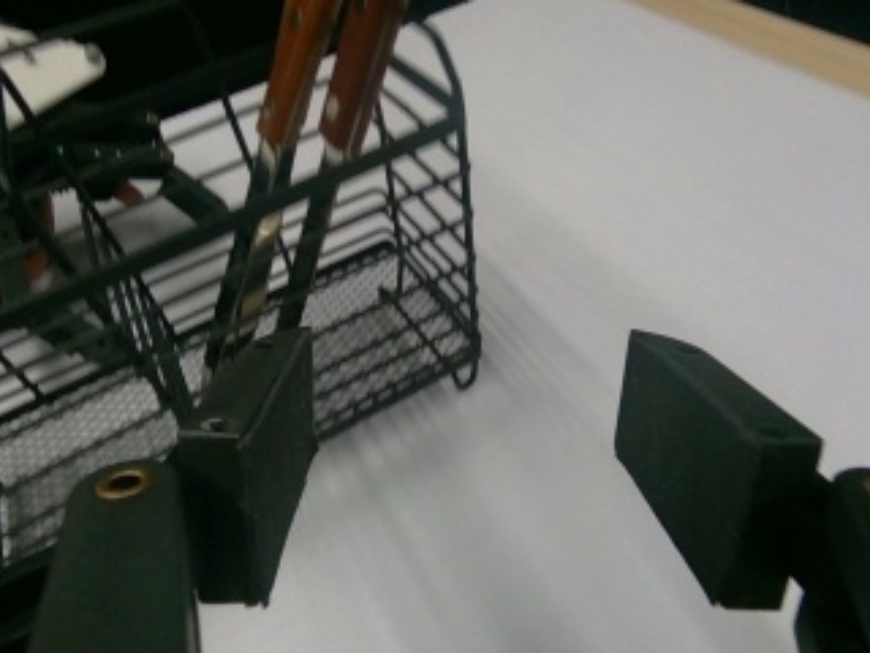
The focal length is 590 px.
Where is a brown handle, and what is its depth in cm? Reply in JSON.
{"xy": [360, 93], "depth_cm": 15.6}
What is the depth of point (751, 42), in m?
0.429
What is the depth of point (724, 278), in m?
0.270
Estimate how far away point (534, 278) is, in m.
0.286
